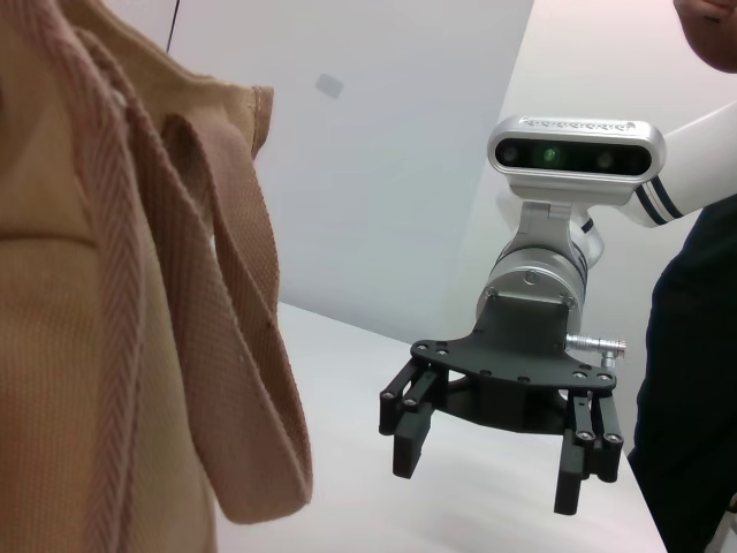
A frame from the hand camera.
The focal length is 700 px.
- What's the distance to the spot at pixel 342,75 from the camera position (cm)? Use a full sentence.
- Relative to the camera, the spot at pixel 342,75 sits at a depth of 78.3 centimeters.
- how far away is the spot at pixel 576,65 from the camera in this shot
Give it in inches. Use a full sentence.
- The estimated depth of the spot at pixel 576,65 from the camera is 54.1 inches.
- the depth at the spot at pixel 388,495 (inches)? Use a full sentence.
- The range from the camera to the spot at pixel 388,495 is 15.4 inches.
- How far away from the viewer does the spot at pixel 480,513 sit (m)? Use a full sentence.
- The depth of the spot at pixel 480,513 is 0.400 meters.
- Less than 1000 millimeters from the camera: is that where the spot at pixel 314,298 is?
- yes
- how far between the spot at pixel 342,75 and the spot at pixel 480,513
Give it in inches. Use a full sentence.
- A string stretched from the spot at pixel 342,75 to the spot at pixel 480,513 would measure 21.0 inches.
